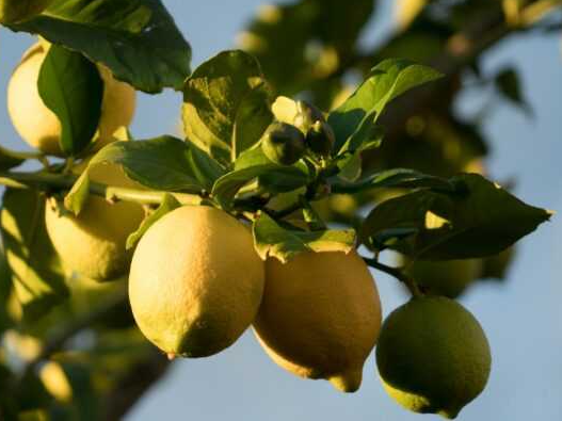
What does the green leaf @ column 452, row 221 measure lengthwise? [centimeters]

about 10.4 centimeters

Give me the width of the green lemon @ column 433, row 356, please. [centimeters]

about 5.8 centimeters

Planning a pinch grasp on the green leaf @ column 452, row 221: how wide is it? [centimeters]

about 4.2 centimeters

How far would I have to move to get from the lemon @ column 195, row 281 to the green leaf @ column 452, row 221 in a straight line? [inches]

about 6.9 inches

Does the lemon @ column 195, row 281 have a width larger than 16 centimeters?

no

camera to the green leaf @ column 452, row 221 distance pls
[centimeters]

about 90.3 centimeters

